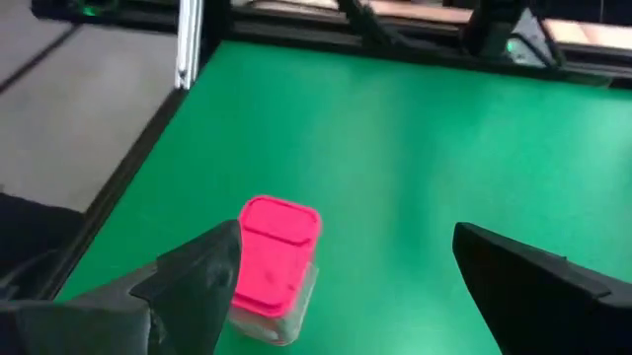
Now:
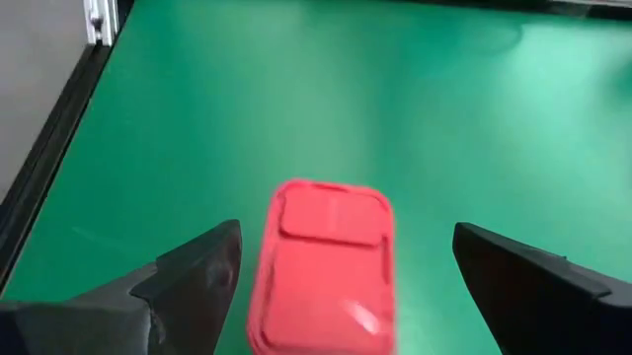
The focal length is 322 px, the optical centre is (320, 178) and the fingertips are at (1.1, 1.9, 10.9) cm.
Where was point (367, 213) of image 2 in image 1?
[301, 223]
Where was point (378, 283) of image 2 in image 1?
[294, 268]
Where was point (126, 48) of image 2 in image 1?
[200, 91]
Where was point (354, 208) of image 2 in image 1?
[292, 218]
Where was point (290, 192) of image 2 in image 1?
[256, 203]
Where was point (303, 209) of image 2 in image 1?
[261, 214]
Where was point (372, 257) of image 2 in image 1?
[295, 251]
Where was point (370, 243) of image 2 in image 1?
[296, 242]
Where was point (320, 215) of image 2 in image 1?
[270, 220]
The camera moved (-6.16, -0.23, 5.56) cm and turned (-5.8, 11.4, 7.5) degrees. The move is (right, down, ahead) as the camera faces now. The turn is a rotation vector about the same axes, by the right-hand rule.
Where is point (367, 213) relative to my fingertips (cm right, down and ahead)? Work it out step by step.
Same point in image 1: (301, 223)
Lens distortion: small
With the camera's turn undone = (301, 223) rotated by (5.8, -11.4, -7.5) degrees = (240, 197)
Disparity in x = 240 - 367 = -127 px
Pixels from centre = 240 - 320 = -80 px
Depth = (focal length * move right - pixels from centre * move ahead) / disparity = (322 * (-6.16) - (-80) * 5.56) / (-127) = (-1983.52 - (-444.8)) / (-127) = -1538.72 / (-127) = 12.1 cm
Right of the camera = (x - centre x) * depth / focal length = (367 - 320) * 12.1 / 322 = 1.8 cm
Down from the camera = (y - centre y) * depth / focal length = (213 - 178) * 12.1 / 322 = 1.3 cm
Offset = (right, down, depth) - fingertips = (1.8, 1.3, 12.1) - (1.1, 1.9, 10.9) = (0.7, -0.6, 1.2) cm
Between the fingers? maybe
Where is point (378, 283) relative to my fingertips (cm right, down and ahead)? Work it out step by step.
Same point in image 1: (294, 268)
Lens distortion: small
With the camera's turn undone = (294, 268) rotated by (5.8, -11.4, -7.5) degrees = (239, 243)
Disparity in x = 239 - 378 = -139 px
Pixels from centre = 239 - 320 = -81 px
Depth = (focal length * move right - pixels from centre * move ahead) / disparity = (322 * (-6.16) - (-81) * 5.56) / (-139) = (-1983.52 - (-450.36)) / (-139) = -1533.16 / (-139) = 11.0 cm
Right of the camera = (x - centre x) * depth / focal length = (378 - 320) * 11.0 / 322 = 2.0 cm
Down from the camera = (y - centre y) * depth / focal length = (283 - 178) * 11.0 / 322 = 3.6 cm
Offset = (right, down, depth) - fingertips = (2.0, 3.6, 11.0) - (1.1, 1.9, 10.9) = (0.9, 1.7, 0.1) cm
Between the fingers? maybe
